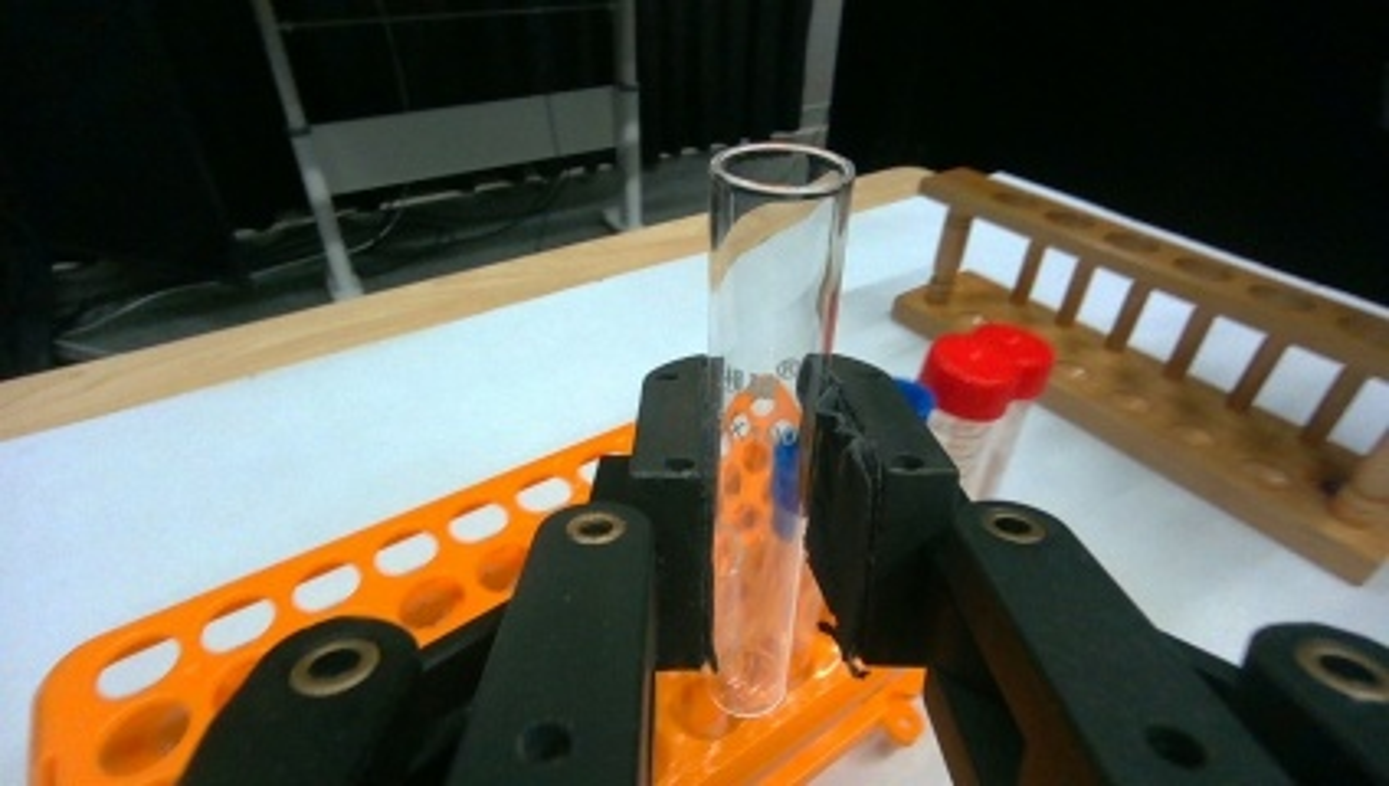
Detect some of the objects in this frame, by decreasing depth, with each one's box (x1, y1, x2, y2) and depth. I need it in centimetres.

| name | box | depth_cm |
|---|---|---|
| wooden test tube rack | [894, 170, 1389, 583] | 28.4 |
| orange plastic test tube rack | [29, 426, 924, 786] | 17.1 |
| blue cap | [894, 377, 934, 419] | 15.6 |

